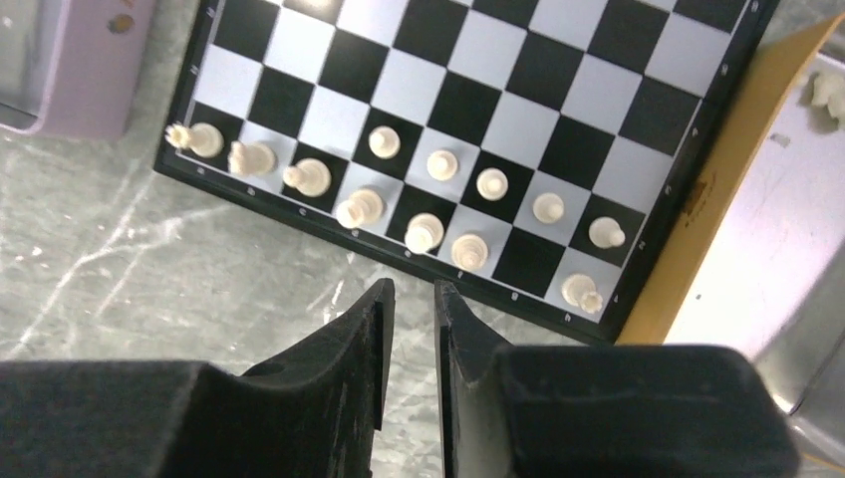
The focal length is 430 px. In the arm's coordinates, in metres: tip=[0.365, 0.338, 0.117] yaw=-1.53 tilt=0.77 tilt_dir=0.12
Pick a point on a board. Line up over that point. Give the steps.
Board: at (567, 92)
Where the gripper would land: (435, 253)
Gap right in the picture ≈ 0.070 m
Gap up in the picture ≈ 0.085 m
Picture right, in the arm's axes = (cos(yaw), sin(yaw)) = (cos(-1.53), sin(-1.53)) = (0.041, -0.999)
Picture up, in the arm's axes = (-sin(yaw), cos(yaw)) = (0.999, 0.041)
Move = gap right × picture right + gap up × picture up = 0.070 × (0.041, -0.999) + 0.085 × (0.999, 0.041) = (0.088, -0.066) m
Target = tip + move = (0.365, 0.338) + (0.088, -0.066) = (0.453, 0.272) m
Distance to move = √(0.088² + (-0.066)²) = 0.110 m
Lined up to begin with (within 0.02 m)? 0.110 ≥ 0.02, so no
